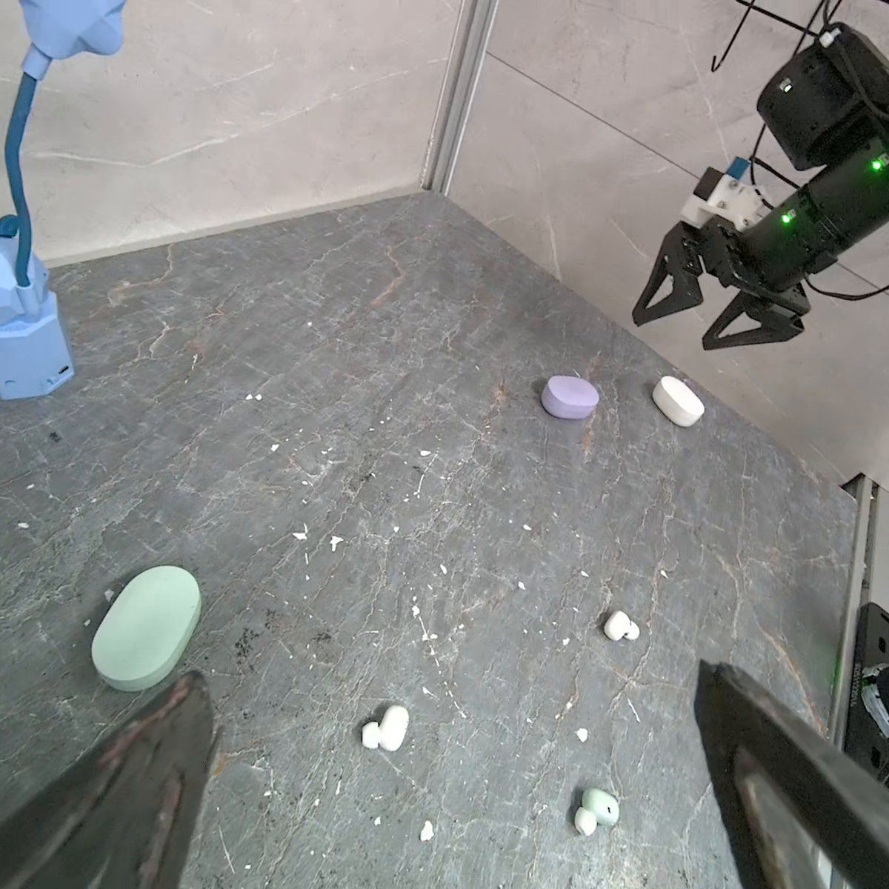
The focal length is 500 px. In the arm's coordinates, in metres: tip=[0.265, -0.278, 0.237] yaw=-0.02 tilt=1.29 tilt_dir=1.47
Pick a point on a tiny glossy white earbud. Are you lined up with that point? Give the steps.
Tiny glossy white earbud: at (387, 727)
Spot straight below the gripper: (338, 877)
Gap right in the image ≈ 0.016 m
Gap up in the image ≈ 0.059 m
Image right, in the arm's axes = (cos(yaw), sin(yaw)) = (cos(-0.02), sin(-0.02)) = (1.000, -0.020)
Image up, in the arm's axes = (-sin(yaw), cos(yaw)) = (0.020, 1.000)
Move = gap right · image right + gap up · image up = 0.016 · (1.000, -0.020) + 0.059 · (0.020, 1.000) = (0.017, 0.059) m
New position = tip + move = (0.265, -0.278) + (0.017, 0.059) = (0.282, -0.219) m
Distance to move = √(0.017² + 0.059²) = 0.061 m
Lined up (within 0.02 m)? 0.061 ≥ 0.02, so no
